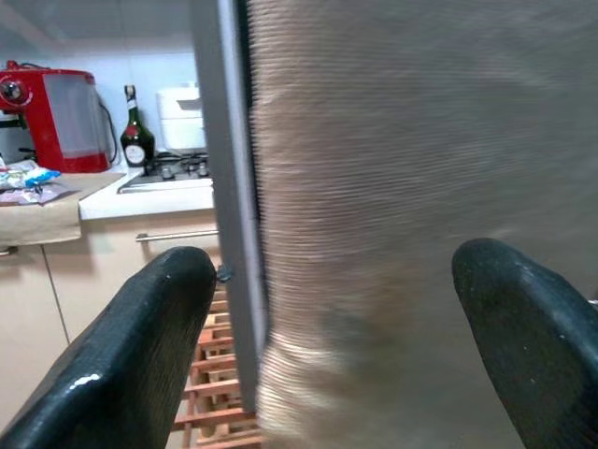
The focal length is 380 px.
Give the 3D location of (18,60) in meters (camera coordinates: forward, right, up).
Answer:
(0.910, -0.685, 0.392)

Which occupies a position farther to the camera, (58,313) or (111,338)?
(58,313)

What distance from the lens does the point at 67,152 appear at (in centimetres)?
92.3

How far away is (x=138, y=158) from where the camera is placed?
96.2cm

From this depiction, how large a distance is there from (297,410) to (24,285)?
2.718 ft

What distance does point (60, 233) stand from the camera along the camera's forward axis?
0.729 m

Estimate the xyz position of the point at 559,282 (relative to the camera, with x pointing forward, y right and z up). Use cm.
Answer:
(7.3, 4.9, -1.1)

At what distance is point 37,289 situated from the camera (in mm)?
773

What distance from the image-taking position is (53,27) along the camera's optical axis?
0.899 m

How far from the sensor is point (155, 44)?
94.6cm

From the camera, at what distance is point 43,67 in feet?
2.926

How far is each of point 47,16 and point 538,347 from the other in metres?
1.163

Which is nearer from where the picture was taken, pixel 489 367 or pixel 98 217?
pixel 489 367

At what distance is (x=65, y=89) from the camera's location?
0.890 metres

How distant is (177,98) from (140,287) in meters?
0.969

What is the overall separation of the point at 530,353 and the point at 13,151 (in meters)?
1.201

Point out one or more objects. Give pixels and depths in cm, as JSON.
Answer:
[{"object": "red appliance", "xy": [51, 118], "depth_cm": 88.5}, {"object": "dark bottle", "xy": [136, 141], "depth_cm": 94.8}]
